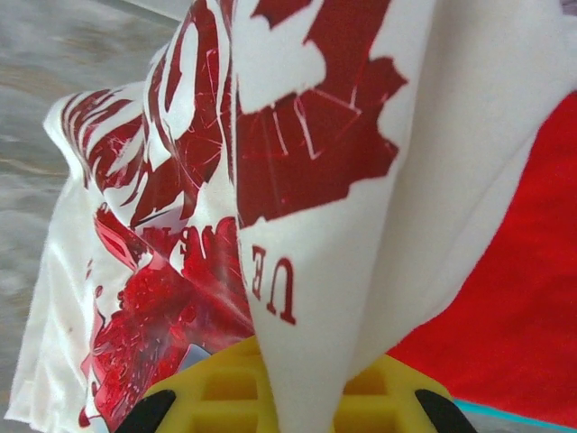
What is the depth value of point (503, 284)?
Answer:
about 22.5 centimetres
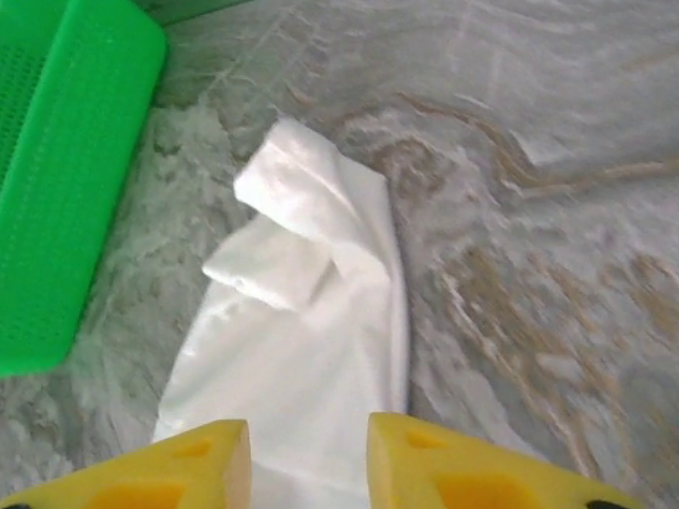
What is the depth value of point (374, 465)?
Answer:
about 9.0 centimetres
